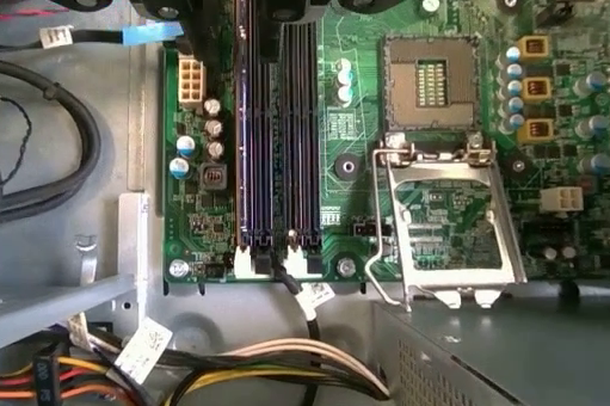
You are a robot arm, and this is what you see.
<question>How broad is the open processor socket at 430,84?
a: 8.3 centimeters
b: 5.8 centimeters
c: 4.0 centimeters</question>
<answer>c</answer>
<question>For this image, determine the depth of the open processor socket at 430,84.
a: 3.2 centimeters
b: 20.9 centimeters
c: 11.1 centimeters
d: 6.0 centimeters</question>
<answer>b</answer>
